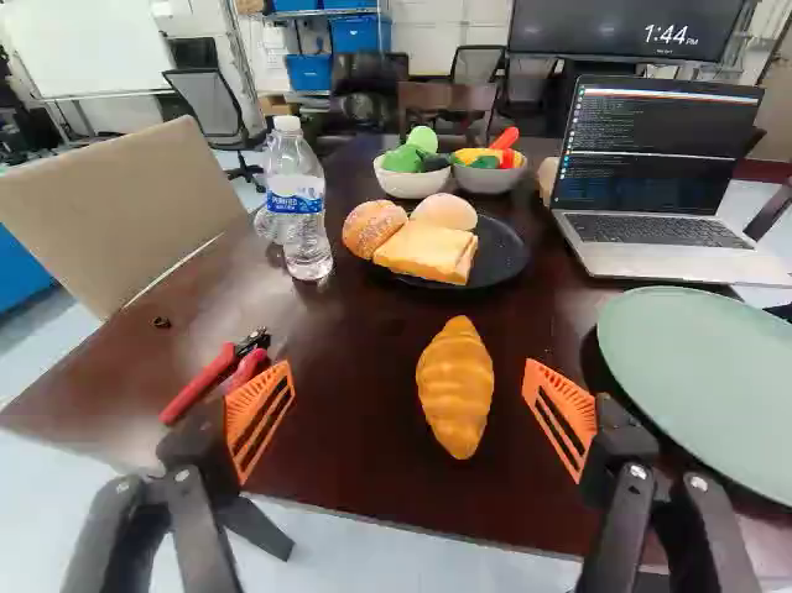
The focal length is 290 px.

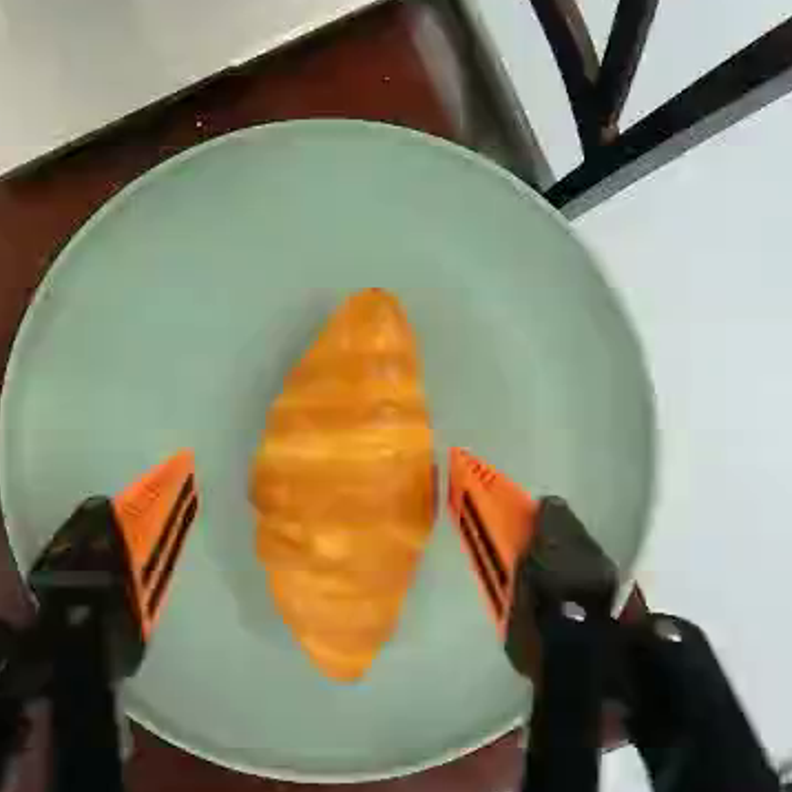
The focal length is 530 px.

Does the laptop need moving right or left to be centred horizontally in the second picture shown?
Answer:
right
